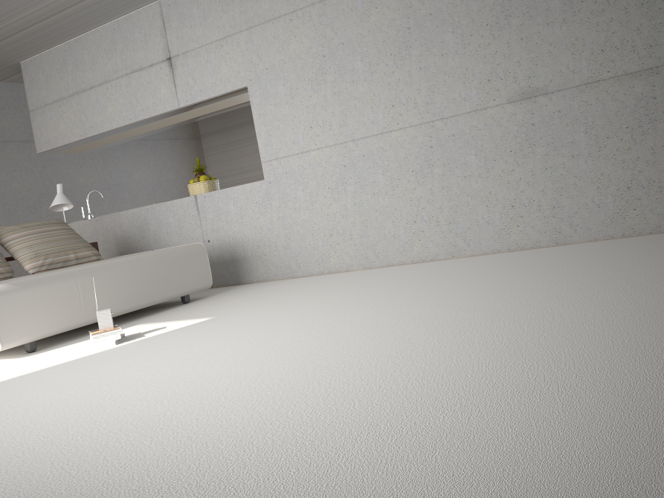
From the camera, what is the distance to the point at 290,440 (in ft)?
6.30

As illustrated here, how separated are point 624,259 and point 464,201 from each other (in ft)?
5.73

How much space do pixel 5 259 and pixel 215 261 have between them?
1.99 m

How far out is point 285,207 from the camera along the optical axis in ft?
21.1

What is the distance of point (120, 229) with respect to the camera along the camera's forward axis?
303 inches

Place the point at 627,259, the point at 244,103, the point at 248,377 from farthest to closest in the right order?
the point at 244,103 → the point at 627,259 → the point at 248,377

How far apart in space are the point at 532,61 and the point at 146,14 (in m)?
4.24

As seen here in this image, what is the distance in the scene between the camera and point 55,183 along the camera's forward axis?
31.2ft

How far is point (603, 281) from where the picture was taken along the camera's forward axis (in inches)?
133

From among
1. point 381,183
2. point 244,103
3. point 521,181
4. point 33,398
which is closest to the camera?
point 33,398

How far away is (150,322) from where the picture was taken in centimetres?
520

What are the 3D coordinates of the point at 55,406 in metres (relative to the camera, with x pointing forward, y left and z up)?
(2.91, 1.19, -0.68)

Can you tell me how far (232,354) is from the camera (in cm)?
330

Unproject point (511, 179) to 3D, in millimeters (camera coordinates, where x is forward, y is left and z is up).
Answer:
(5260, -1445, 561)

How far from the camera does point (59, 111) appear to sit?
7970 millimetres

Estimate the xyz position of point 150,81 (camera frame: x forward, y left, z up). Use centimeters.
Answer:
(712, 199, 184)

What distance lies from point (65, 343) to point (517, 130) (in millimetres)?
3802

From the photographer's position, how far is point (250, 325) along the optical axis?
13.5ft

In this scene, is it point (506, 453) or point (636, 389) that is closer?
point (506, 453)

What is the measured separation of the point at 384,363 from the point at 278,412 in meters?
0.53

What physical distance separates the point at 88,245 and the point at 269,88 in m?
2.38

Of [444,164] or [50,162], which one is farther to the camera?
[50,162]

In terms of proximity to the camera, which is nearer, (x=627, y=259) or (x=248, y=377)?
(x=248, y=377)
